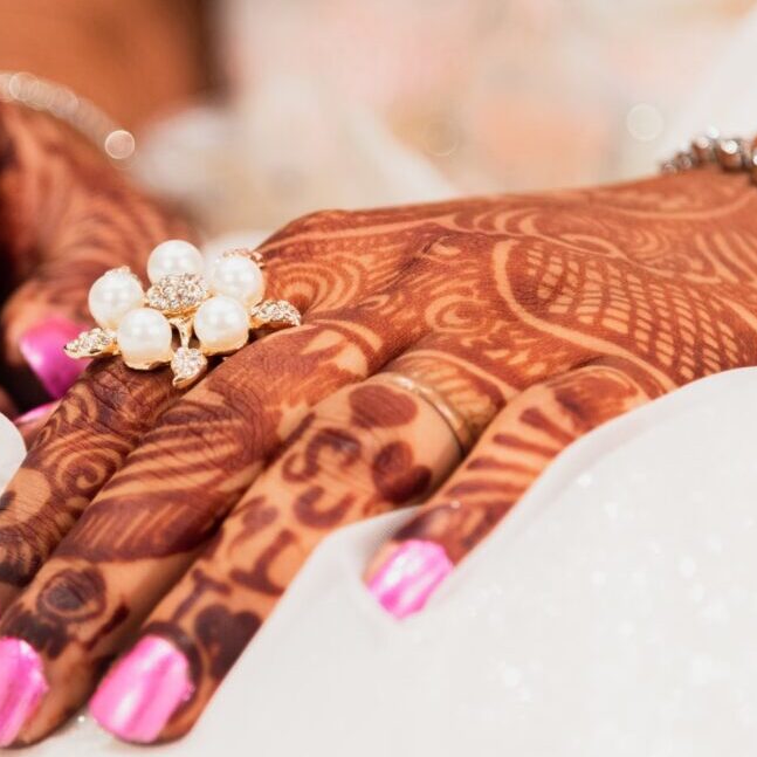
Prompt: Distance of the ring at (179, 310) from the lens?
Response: The depth is 26.0 centimeters.

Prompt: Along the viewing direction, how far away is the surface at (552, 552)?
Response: The depth is 23.3 centimeters.

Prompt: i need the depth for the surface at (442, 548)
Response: 22.5 centimeters, roughly.

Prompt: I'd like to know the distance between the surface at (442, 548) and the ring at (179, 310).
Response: About 5.6 centimeters.

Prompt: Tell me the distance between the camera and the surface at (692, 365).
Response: Around 25.2 centimeters.

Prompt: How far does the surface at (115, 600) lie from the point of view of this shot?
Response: That's 23.6 centimeters.

